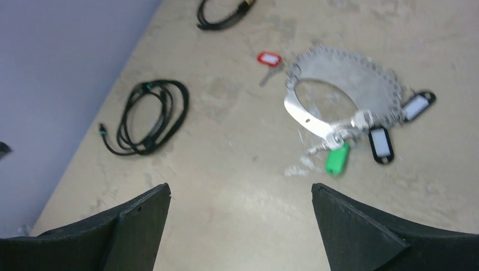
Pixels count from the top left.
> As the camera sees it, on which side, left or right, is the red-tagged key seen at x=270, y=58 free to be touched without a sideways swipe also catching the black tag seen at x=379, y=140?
left
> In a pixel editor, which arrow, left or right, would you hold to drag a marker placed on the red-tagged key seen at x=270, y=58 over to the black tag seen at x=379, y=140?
right
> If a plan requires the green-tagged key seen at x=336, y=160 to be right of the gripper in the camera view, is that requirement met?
yes
